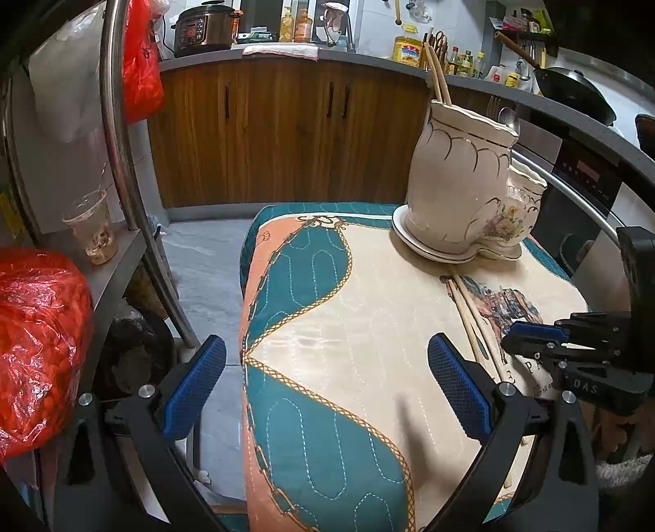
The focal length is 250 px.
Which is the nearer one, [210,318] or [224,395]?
[224,395]

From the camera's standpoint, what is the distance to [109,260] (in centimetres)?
26.0

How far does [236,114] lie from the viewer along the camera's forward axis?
0.81m

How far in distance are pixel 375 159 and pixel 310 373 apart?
1080 millimetres

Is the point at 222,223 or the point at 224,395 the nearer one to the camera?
the point at 224,395

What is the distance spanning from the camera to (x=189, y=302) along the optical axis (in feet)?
2.60

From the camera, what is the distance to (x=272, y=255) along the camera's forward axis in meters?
0.23

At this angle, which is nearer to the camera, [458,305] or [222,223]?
[458,305]

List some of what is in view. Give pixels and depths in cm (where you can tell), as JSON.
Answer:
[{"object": "plastic cup", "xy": [92, 228]}, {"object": "cream ceramic utensil holder", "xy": [458, 184], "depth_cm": 17.5}, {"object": "metal rack pole", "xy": [122, 122]}, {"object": "quilted cloth", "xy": [327, 319], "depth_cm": 18.0}]

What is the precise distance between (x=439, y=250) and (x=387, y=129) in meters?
0.94

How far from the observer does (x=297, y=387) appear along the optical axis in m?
0.14

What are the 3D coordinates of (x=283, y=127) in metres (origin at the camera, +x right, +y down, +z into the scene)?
(-0.166, -0.565, 0.888)

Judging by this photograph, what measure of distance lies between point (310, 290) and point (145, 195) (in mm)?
1037

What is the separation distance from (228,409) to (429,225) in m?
0.65

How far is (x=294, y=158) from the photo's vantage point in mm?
995

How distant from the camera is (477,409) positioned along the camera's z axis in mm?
63

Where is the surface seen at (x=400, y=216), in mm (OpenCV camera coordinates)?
(84, -57, 263)

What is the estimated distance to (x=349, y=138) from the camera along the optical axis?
3.156 feet
